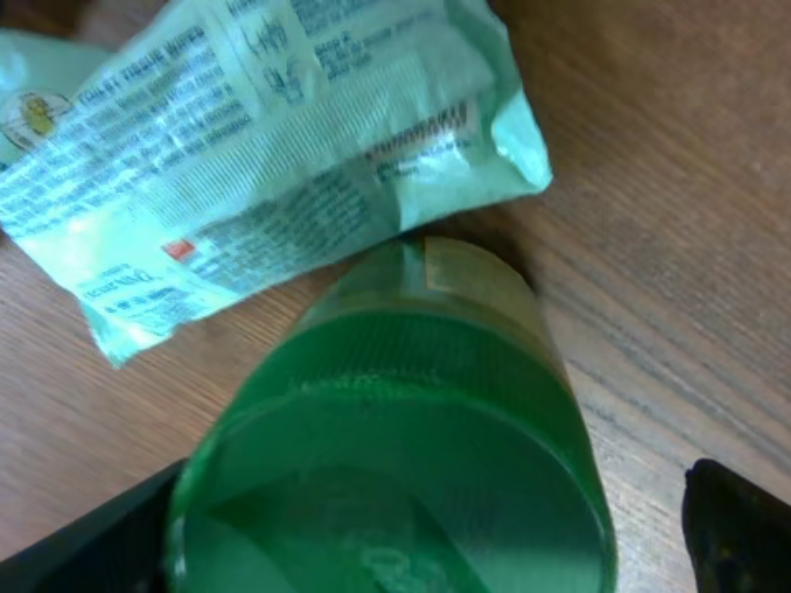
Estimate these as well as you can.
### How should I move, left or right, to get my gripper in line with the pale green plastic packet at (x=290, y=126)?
Left.

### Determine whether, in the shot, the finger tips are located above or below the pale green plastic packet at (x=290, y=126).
Below.

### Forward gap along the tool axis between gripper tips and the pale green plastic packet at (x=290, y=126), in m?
0.029 metres.

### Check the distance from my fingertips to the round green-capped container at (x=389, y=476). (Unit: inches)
1.1 inches.

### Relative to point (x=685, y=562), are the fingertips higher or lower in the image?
Higher.

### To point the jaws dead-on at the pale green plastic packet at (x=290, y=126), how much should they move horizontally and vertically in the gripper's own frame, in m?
Left 0.027 metres, up 0.059 metres.

